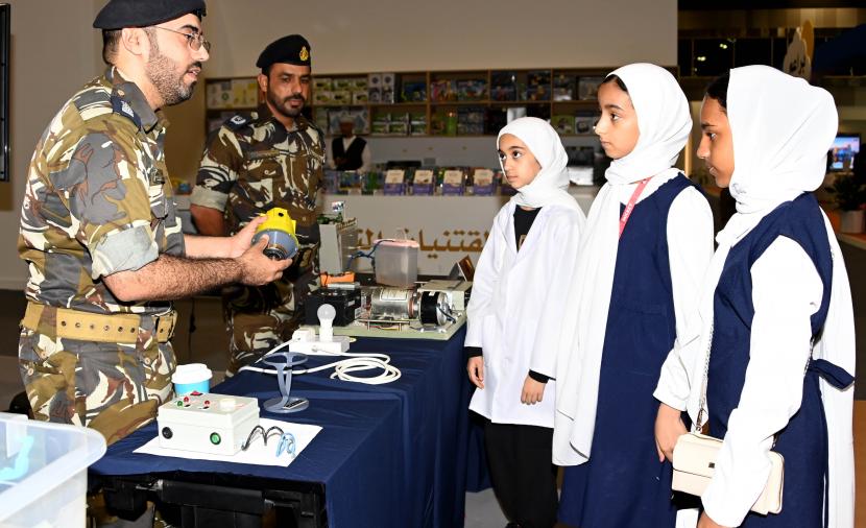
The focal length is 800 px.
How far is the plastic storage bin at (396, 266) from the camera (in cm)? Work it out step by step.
Endpoints: (396, 239), (396, 287)
True size ~ 18.7 cm
Size in pixels = 287 - 239 = 48 px
Depth = focal length * true size / size in pixels = 800 * 18.7 / 48 = 311.7 cm
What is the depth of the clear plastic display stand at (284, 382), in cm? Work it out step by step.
Endpoints: (285, 351), (285, 413)
True size ~ 14.1 cm
Size in pixels = 413 - 351 = 62 px
Depth = focal length * true size / size in pixels = 800 * 14.1 / 62 = 181.9 cm
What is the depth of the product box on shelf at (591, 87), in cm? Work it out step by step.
Endpoints: (577, 83), (601, 83)
True size ~ 26.2 cm
Size in pixels = 601 - 577 = 24 px
Depth = focal length * true size / size in pixels = 800 * 26.2 / 24 = 873.3 cm
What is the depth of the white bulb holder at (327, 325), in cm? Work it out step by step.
Endpoints: (326, 303), (326, 342)
True size ~ 11.3 cm
Size in pixels = 342 - 303 = 39 px
Depth = focal length * true size / size in pixels = 800 * 11.3 / 39 = 231.8 cm
